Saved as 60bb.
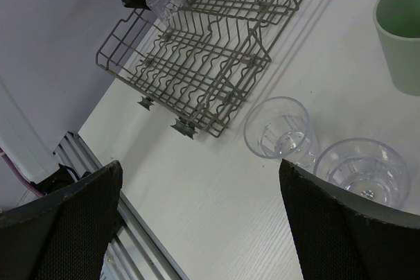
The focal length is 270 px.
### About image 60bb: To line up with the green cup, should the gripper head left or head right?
right

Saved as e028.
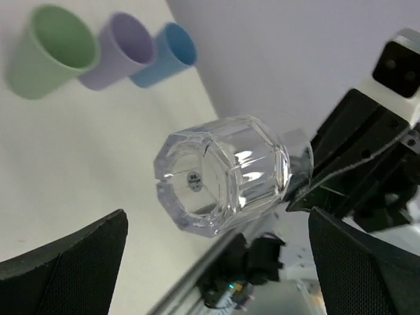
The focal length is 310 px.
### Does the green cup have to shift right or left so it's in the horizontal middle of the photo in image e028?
right

